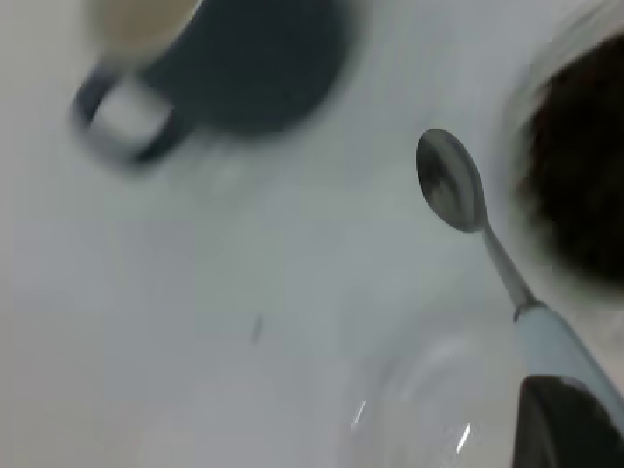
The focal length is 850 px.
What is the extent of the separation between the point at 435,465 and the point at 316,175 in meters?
0.13

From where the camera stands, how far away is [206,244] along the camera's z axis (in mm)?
392

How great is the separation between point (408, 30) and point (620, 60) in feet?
0.40

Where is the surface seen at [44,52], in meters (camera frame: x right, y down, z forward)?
(-0.159, -0.108, 0.499)

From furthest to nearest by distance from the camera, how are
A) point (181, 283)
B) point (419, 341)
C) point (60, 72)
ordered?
point (60, 72) → point (181, 283) → point (419, 341)

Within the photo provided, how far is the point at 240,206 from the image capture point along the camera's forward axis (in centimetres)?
38.5

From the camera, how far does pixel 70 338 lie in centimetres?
43.1

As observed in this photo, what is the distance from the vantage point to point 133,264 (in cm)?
41.6

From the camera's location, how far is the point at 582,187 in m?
0.25

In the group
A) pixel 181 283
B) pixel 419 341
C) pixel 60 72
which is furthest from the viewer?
pixel 60 72

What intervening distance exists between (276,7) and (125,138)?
0.485 feet

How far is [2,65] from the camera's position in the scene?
522mm

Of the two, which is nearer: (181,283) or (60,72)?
(181,283)

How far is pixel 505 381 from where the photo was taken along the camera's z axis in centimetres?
30.3

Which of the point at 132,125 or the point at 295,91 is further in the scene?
the point at 132,125

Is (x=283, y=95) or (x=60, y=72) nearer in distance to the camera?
(x=283, y=95)

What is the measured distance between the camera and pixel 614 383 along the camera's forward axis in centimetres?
28.3

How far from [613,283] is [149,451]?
0.23 meters

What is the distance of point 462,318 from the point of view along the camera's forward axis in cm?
31.6

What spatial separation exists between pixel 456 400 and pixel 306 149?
0.413 ft

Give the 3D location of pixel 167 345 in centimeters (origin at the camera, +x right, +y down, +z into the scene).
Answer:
(-6.7, 5.1, 39.3)

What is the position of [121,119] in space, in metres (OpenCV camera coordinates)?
(-0.101, -0.061, 0.446)

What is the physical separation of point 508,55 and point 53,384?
27.1 cm
